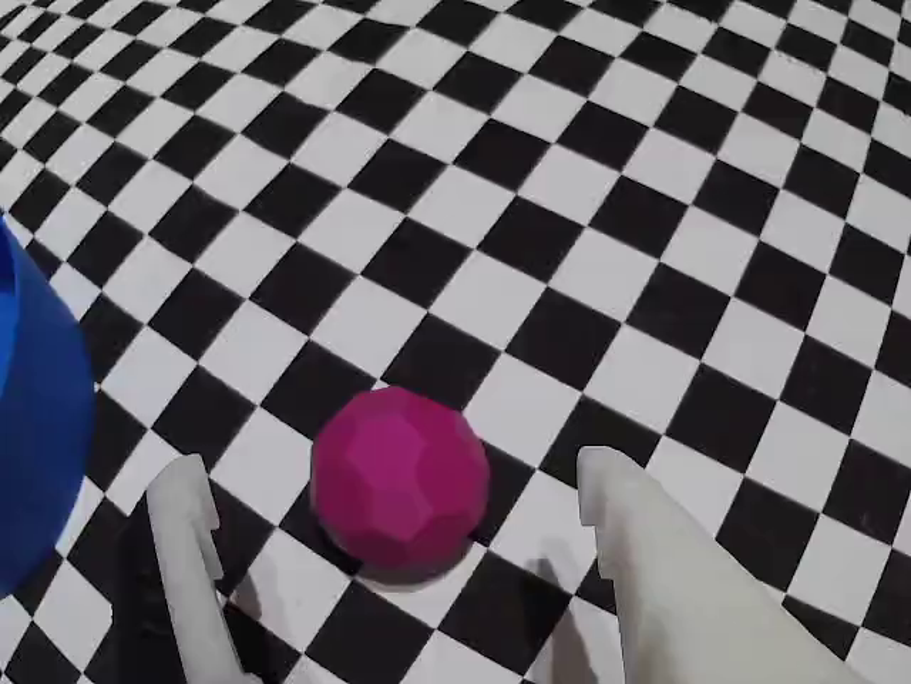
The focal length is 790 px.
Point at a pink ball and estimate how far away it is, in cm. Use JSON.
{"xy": [400, 476], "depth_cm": 12.9}
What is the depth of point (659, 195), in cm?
19.6
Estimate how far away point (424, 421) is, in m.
0.135
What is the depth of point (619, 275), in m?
0.185
